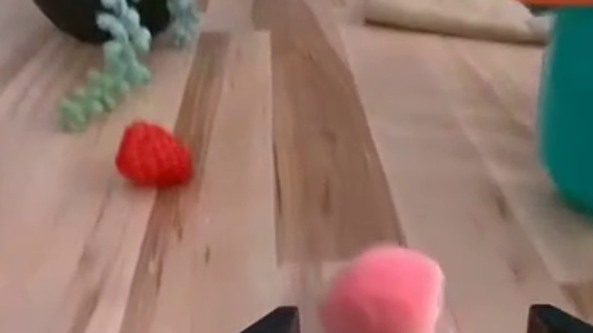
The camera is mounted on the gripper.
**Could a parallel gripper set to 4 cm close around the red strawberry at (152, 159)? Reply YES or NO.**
YES.

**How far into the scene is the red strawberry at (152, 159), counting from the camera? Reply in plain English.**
From where the picture was taken, the red strawberry at (152, 159) is about 19.9 cm away.

